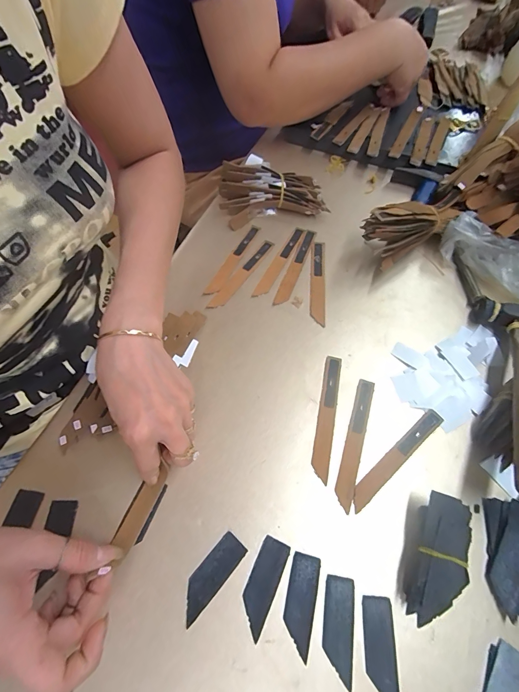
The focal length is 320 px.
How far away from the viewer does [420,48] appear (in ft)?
1.419

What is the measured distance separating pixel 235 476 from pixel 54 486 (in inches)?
6.31

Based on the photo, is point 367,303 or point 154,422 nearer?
point 154,422

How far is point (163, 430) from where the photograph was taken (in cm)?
24.0

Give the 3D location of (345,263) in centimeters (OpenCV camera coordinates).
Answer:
(10.9, -10.5, 41.3)

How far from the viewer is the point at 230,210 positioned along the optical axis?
439 millimetres

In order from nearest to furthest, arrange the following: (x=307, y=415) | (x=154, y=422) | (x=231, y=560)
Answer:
(x=154, y=422)
(x=231, y=560)
(x=307, y=415)

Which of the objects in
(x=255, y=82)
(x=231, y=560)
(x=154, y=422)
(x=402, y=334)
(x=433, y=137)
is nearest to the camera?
(x=154, y=422)

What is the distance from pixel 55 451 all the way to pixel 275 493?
0.681 feet

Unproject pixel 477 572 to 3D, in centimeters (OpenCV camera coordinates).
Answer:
(17.9, 18.6, 26.6)

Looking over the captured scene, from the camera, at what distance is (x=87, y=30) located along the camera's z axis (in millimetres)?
213

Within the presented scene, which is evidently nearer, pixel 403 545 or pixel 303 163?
pixel 403 545

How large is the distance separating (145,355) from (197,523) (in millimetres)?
150

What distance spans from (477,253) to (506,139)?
153 millimetres

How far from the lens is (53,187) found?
0.654 feet

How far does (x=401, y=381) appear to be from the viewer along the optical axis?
340 millimetres

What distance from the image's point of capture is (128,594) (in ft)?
0.823

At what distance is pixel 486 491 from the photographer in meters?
0.292

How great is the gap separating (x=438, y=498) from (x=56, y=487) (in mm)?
327

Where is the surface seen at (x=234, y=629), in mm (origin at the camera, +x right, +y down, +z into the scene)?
(-19, 215, 246)

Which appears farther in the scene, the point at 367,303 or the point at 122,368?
the point at 367,303

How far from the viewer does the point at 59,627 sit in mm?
216

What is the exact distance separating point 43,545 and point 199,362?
0.191 meters
